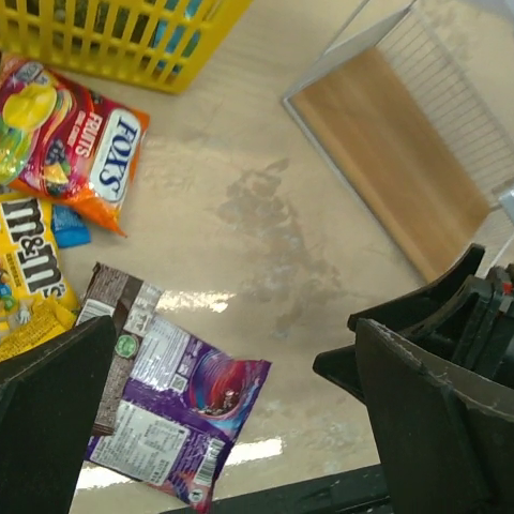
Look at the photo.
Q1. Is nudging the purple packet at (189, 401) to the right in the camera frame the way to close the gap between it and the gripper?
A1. yes

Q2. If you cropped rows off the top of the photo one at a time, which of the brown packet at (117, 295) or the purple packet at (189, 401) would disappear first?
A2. the brown packet

